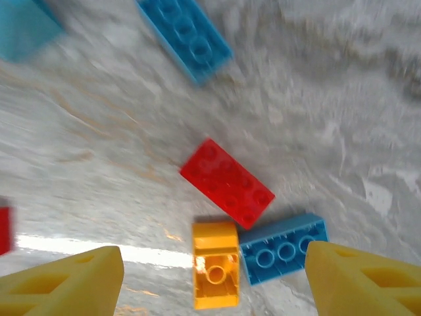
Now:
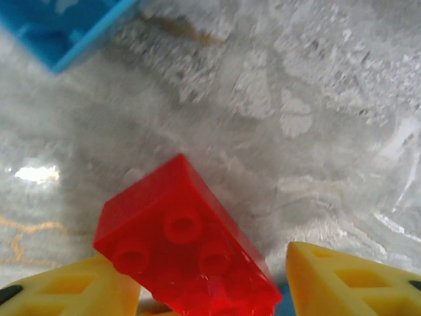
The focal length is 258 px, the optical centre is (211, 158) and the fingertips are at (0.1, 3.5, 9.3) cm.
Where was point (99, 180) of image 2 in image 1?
[190, 137]
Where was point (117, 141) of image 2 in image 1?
[201, 120]
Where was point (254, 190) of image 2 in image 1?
[259, 151]
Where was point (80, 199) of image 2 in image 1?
[182, 146]
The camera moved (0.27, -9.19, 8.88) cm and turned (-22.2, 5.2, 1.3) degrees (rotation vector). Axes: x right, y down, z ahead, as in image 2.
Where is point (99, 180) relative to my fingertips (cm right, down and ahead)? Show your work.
In image 1: (190, 137)
Lens distortion: small
Corrected for the turn = (190, 137) rotated by (22.2, -5.2, -1.3) degrees = (160, 27)
Shift in y = 27 - 180 = -153 px
Pixels from centre = 27 - 158 = -131 px
Depth = (focal length · move down - pixels from centre · move ahead) / shift = (258 · (-9.19) - (-131) · 8.88) / (-153) = (-2371.02 - (-1163.28)) / (-153) = -1207.74 / (-153) = 7.9 cm
Right of the camera = (x - centre x) · depth / focal length = (99 - 211) · 7.9 / 258 = -3.4 cm
Down from the camera = (y - centre y) · depth / focal length = (180 - 158) · 7.9 / 258 = 0.7 cm
Offset = (right, down, depth) - fingertips = (-3.4, 0.7, 7.9) - (0.1, 3.5, 9.3) = (-3.5, -2.8, -1.4) cm
Would the fingertips close on that exact spot? no
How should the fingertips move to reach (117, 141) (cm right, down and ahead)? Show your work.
In image 1: (201, 120)
Lens distortion: small
Corrected for the turn = (201, 120) rotated by (22.2, -5.2, -1.3) degrees = (172, 5)
Shift in y = 5 - 141 = -136 px
Pixels from centre = 5 - 158 = -153 px
Depth = (focal length · move down - pixels from centre · move ahead) / shift = (258 · (-9.19) - (-153) · 8.88) / (-136) = (-2371.02 - (-1358.64)) / (-136) = -1012.38 / (-136) = 7.4 cm
Right of the camera = (x - centre x) · depth / focal length = (117 - 211) · 7.4 / 258 = -2.7 cm
Down from the camera = (y - centre y) · depth / focal length = (141 - 158) · 7.4 / 258 = -0.5 cm
Offset = (right, down, depth) - fingertips = (-2.7, -0.5, 7.4) - (0.1, 3.5, 9.3) = (-2.8, -4.0, -1.9) cm
Would the fingertips close on that exact spot? no
